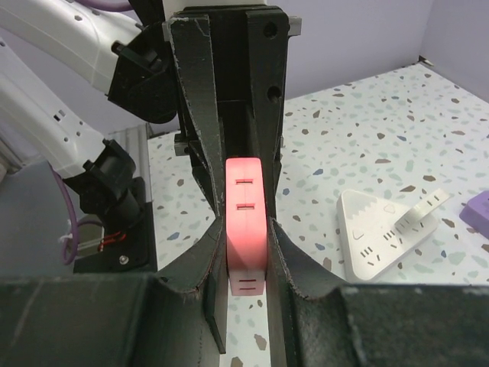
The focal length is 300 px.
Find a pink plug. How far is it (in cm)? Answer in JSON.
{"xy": [245, 196], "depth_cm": 12.6}
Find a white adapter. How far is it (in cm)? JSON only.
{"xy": [380, 229], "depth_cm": 40.0}
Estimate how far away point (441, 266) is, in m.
0.39
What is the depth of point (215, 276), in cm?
8.0
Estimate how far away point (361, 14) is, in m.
0.68
